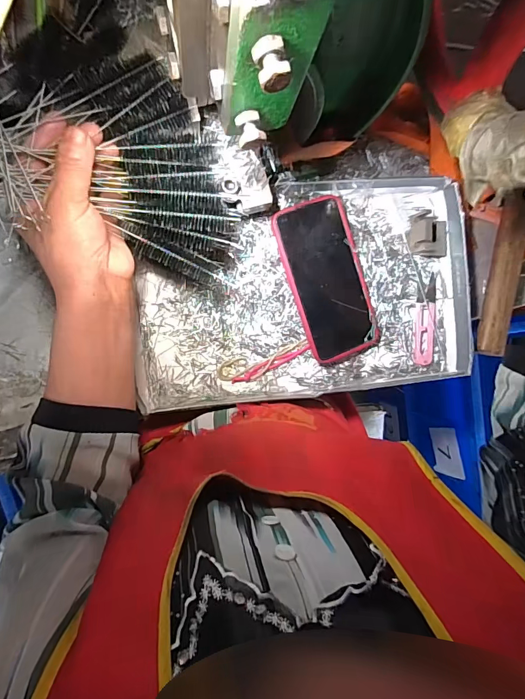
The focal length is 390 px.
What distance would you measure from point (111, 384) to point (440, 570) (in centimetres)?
24.9

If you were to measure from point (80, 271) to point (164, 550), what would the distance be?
0.629ft

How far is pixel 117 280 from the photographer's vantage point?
0.951 ft

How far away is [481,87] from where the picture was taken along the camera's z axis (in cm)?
27.7

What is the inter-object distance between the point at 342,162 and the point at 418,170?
9.2cm

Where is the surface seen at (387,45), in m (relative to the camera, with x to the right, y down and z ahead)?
(0.092, -0.226, 0.290)

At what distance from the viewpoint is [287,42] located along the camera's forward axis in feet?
0.552

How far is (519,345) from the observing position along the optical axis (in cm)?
33.2

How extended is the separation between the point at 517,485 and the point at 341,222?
0.274 meters

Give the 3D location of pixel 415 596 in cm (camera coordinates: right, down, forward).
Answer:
(7.5, 12.2, 19.8)

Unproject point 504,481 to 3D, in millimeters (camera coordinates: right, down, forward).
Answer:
(186, 101, 308)

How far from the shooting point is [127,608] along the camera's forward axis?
0.214 metres

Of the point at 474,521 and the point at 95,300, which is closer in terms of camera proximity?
the point at 474,521

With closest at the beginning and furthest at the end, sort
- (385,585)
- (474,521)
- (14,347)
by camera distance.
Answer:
1. (385,585)
2. (474,521)
3. (14,347)

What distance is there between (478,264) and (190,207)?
0.337m

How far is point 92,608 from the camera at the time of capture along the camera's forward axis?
0.214 metres

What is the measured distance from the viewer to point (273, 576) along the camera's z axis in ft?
0.740

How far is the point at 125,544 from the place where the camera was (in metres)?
0.257

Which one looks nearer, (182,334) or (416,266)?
(182,334)

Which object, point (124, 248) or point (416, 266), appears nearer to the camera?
point (124, 248)

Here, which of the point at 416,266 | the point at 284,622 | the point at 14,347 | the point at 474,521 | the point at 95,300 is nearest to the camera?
the point at 284,622

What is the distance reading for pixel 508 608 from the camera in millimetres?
201

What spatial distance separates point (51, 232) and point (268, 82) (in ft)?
0.580
